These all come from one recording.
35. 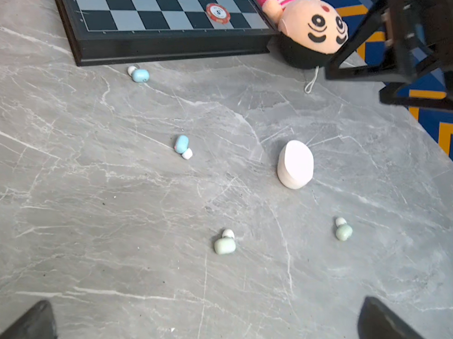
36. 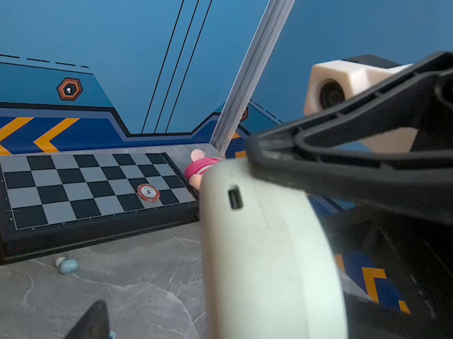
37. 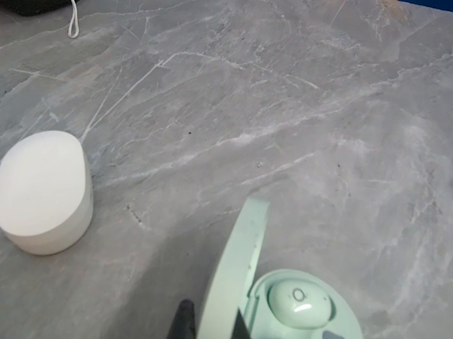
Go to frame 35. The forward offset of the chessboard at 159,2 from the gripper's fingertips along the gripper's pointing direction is 0.415 m.
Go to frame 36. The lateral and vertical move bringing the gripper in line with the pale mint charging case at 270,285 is 0.013 m to the right and 0.036 m up.
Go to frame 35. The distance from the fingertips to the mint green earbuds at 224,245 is 0.217 m.
